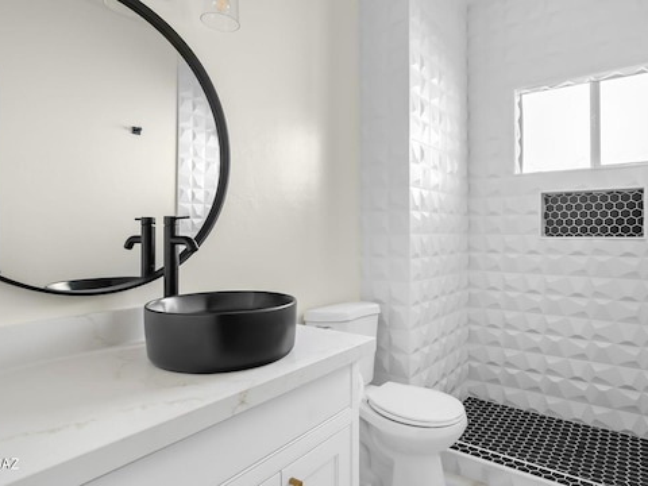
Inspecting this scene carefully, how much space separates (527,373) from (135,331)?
7.40 feet

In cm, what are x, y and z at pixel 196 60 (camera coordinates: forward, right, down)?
(150, -44, -63)

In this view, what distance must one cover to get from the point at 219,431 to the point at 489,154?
243 centimetres

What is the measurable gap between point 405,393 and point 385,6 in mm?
1973

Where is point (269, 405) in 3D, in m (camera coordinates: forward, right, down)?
(0.95, -0.12, 0.36)

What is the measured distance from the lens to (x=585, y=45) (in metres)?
2.37

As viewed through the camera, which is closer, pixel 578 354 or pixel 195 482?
pixel 195 482

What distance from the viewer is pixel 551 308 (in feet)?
8.09

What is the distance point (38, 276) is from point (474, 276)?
2.37 meters

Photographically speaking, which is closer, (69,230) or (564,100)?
(69,230)

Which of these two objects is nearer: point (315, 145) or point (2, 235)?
point (2, 235)

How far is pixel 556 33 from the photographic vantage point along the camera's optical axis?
2450 mm

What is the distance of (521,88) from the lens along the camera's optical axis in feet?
8.47

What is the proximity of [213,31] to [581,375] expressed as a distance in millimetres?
2551

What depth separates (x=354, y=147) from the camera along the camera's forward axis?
233cm

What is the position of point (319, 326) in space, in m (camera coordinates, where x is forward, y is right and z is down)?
(1.93, -0.02, 0.38)

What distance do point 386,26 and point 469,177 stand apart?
109 centimetres

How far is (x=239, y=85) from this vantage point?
1.69 metres

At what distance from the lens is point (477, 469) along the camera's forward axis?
2.02m

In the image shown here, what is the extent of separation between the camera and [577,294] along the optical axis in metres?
2.38

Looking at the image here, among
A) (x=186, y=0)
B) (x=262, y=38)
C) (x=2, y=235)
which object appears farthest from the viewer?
(x=262, y=38)

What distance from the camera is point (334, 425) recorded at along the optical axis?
3.72 ft

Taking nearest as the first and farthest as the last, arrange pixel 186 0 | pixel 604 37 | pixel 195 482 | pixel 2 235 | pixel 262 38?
1. pixel 195 482
2. pixel 2 235
3. pixel 186 0
4. pixel 262 38
5. pixel 604 37
